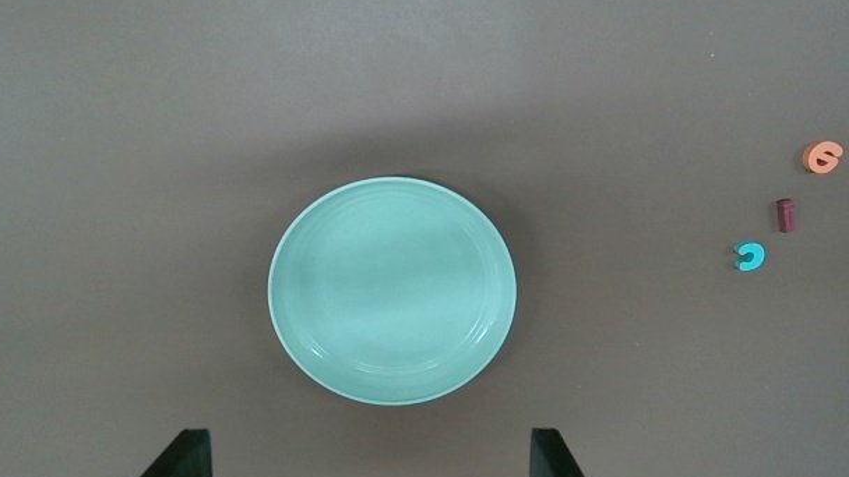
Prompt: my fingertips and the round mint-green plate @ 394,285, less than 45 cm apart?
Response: yes

